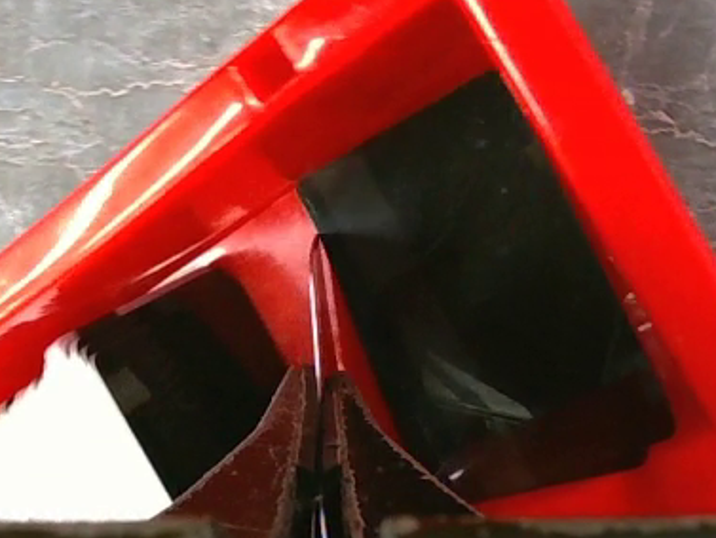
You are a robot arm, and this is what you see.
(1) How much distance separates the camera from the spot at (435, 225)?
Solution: The spot at (435, 225) sits about 16.8 cm away.
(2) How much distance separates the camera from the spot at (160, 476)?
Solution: The spot at (160, 476) sits about 14.6 cm away.
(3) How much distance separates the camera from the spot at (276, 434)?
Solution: The spot at (276, 434) sits about 10.6 cm away.
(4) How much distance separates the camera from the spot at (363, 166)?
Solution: The spot at (363, 166) sits about 16.9 cm away.
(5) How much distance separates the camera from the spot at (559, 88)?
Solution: The spot at (559, 88) sits about 9.1 cm away.
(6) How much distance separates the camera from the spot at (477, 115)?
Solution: The spot at (477, 115) sits about 15.9 cm away.
